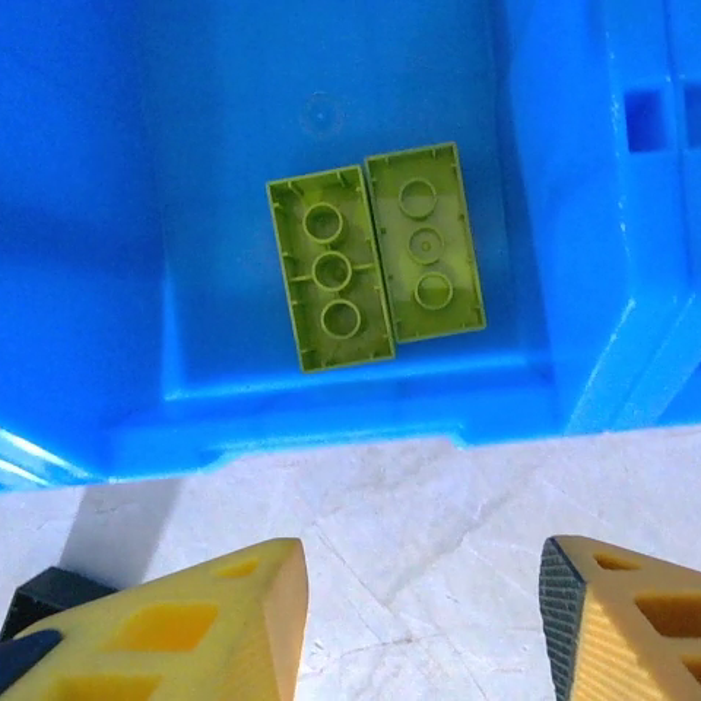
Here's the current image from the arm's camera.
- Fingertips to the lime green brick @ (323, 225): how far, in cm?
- 13.2 cm
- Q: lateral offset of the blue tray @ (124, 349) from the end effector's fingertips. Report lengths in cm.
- Left by 9.4 cm
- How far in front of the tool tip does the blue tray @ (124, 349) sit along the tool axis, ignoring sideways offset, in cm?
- 9.5 cm
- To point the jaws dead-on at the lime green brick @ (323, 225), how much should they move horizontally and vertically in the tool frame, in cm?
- Left by 3.3 cm / up by 2.5 cm
